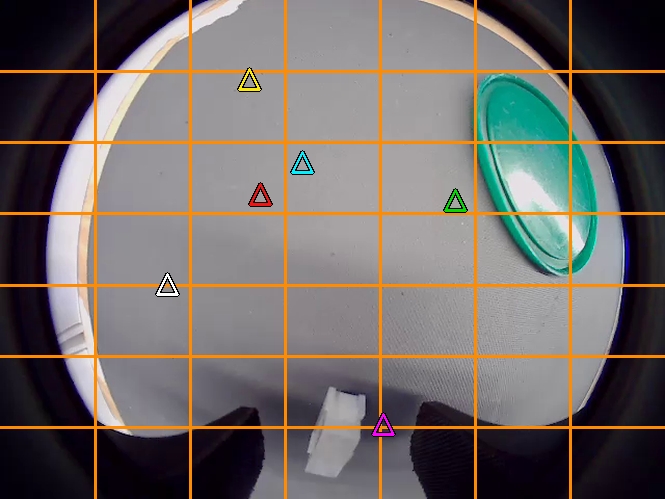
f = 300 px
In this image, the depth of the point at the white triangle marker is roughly 9 centimetres.
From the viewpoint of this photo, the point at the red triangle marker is 8 centimetres away.
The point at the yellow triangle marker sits 8 centimetres from the camera.
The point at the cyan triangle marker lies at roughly 8 centimetres from the camera.
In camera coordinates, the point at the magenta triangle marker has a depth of 8 centimetres.
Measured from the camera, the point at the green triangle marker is 8 centimetres away.
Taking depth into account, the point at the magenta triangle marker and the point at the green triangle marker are 8 centimetres apart.
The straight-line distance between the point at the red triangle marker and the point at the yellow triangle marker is 5 centimetres.
